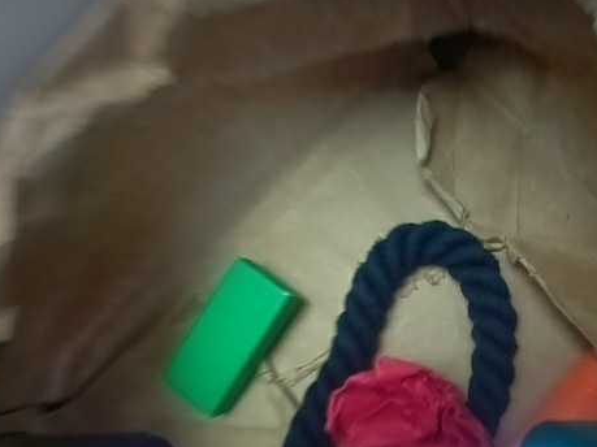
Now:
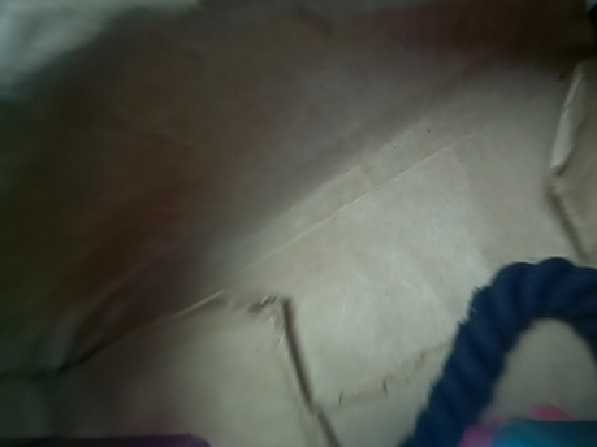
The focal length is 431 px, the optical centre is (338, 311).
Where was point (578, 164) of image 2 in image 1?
[440, 156]
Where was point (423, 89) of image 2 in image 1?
[317, 123]
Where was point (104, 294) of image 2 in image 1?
[93, 328]
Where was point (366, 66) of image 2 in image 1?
[270, 114]
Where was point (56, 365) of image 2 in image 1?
[61, 398]
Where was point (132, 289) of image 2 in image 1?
[115, 320]
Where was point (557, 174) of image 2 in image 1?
[423, 166]
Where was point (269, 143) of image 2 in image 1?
[208, 184]
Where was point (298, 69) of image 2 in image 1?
[220, 125]
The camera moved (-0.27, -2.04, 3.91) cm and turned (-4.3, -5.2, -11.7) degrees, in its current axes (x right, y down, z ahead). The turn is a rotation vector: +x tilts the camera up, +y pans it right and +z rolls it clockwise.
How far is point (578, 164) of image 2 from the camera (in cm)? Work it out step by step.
Match in image 1: (440, 156)
Lens distortion: too large to triangulate
Estimated depth ≈ 13.3 cm
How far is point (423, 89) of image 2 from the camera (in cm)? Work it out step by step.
Match in image 1: (317, 123)
Lens distortion: small
With the camera's turn undone = (317, 123) rotated by (4.3, 5.2, 11.7) degrees = (399, 86)
Shift in x = 399 − 423 = -24 px
Pixels from centre = 399 − 338 = 61 px
Depth = (focal length × move right − pixels from centre × move ahead) ÷ shift = (431 × (-0.27) − 61 × 3.91) ÷ (-24) = (-116.37 − 238.51) ÷ (-24) = -354.88 ÷ (-24) = 14.8 cm
